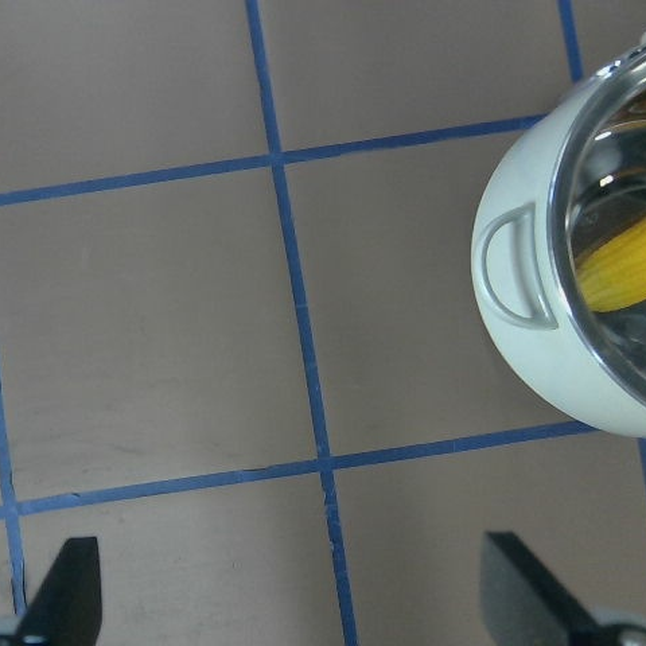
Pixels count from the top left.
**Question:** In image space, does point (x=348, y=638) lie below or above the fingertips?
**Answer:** Point (x=348, y=638) appears below the fingertips in the image.

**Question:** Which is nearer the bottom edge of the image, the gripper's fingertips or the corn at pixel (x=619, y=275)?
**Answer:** The gripper's fingertips are closer to the bottom edge than the corn at pixel (x=619, y=275).

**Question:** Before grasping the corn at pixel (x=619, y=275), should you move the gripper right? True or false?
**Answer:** True.

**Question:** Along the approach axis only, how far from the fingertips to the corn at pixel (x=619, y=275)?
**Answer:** I'd say 24.9 cm.

